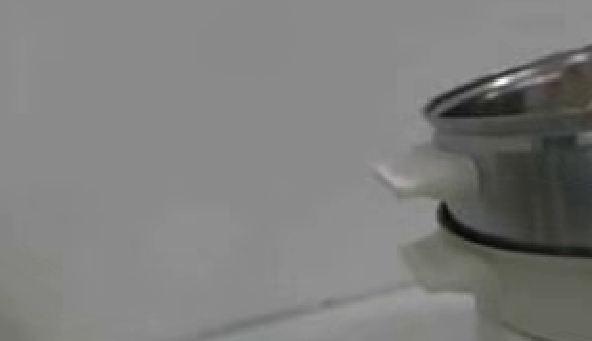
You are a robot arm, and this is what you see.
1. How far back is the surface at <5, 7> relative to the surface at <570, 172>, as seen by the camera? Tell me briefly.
About 35.4 cm.
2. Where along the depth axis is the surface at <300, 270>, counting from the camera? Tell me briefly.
Somewhere near 77.1 cm.
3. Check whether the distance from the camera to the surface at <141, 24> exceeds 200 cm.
no
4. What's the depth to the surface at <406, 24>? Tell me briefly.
Roughly 73.9 cm from the viewpoint.
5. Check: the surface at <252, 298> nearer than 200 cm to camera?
yes
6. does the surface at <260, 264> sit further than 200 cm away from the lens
no
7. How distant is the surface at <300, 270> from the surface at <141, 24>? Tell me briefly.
31.6 cm
